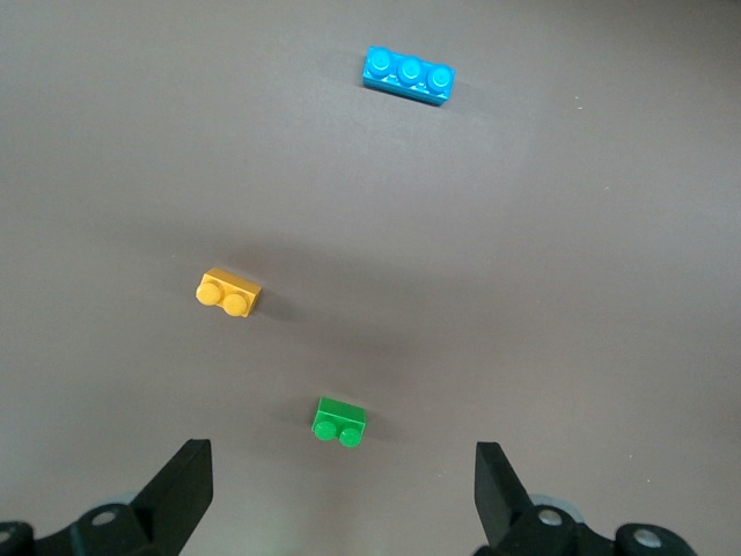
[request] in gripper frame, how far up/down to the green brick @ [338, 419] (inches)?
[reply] You'd move 5.7 inches down.
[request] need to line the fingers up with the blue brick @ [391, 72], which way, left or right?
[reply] Pretty sure it's right.
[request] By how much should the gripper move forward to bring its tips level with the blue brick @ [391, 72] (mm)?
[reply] I'd say 330 millimetres.
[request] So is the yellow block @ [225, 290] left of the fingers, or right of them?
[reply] Left, that's it.
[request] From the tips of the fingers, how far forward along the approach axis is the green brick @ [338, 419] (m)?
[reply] Approximately 0.386 metres.
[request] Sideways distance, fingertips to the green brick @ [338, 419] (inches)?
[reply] 1.4 inches left or so.
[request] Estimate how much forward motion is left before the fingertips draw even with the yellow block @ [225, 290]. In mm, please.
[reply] Still 354 millimetres.
